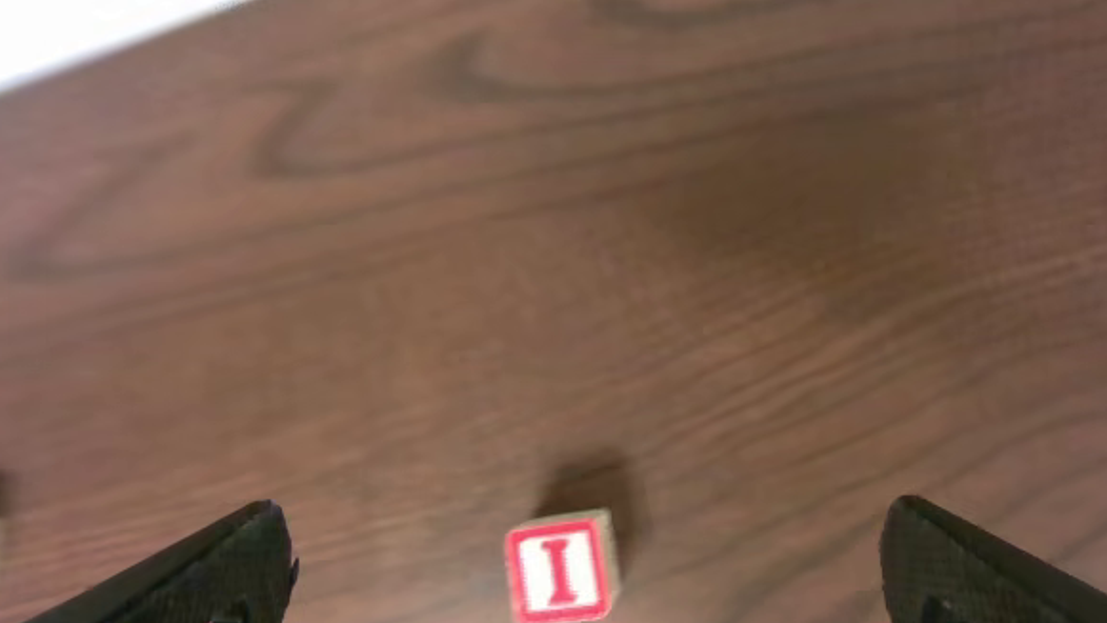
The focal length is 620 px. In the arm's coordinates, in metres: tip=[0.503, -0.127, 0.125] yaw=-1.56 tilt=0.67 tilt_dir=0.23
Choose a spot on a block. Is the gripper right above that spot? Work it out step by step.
Block: at (563, 564)
Going straight down, the gripper lands at: (641, 499)
Offset right in the image ≈ -0.023 m
Offset up in the image ≈ -0.019 m
Image right, in the arm's axes = (cos(yaw), sin(yaw)) = (cos(-1.56), sin(-1.56)) = (0.011, -1.000)
Image up, in the arm's axes = (-sin(yaw), cos(yaw)) = (1.000, 0.011)
Move = offset right × image right + offset up × image up = -0.023 × (0.011, -1.000) + (-0.019) × (1.000, 0.011) = (-0.019, 0.023) m
Target = tip + move = (0.503, -0.127) + (-0.019, 0.023) = (0.484, -0.104) m
Length of the move = √((-0.019)² + 0.023²) = 0.030 m
Lined up (within 0.02 m)? 0.030 ≥ 0.02, so no
